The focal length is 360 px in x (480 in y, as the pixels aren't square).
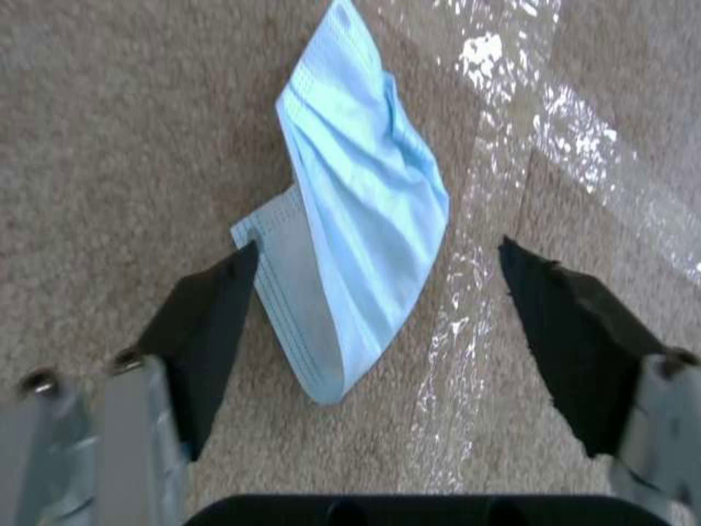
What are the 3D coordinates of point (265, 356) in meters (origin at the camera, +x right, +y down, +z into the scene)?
(-0.033, 0.027, 0.139)

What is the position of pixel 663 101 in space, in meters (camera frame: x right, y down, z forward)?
(0.208, -0.081, 0.236)

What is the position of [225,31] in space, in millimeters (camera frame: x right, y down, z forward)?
(-47, -66, 133)

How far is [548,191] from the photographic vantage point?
19.4 cm

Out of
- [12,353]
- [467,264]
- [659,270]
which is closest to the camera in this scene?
[12,353]

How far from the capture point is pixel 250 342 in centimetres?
13.9

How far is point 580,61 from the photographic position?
0.676 ft

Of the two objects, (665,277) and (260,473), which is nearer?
(260,473)

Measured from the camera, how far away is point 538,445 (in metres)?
0.187

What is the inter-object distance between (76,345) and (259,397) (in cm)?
6.1

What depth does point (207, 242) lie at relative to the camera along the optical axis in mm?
130

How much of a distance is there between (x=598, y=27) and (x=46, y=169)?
0.278 metres

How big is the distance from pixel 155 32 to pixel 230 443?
11.4 centimetres

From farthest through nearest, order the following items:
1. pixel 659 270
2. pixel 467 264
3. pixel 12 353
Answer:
pixel 659 270, pixel 467 264, pixel 12 353

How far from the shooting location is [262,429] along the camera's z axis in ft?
0.446

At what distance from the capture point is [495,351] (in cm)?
17.9

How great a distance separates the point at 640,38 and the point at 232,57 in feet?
0.831

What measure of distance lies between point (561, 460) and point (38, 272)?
242 millimetres

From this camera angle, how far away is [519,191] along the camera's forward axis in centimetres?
18.6

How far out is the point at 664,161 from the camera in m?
0.235

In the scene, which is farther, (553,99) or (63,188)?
(553,99)

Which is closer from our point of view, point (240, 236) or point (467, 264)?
point (240, 236)
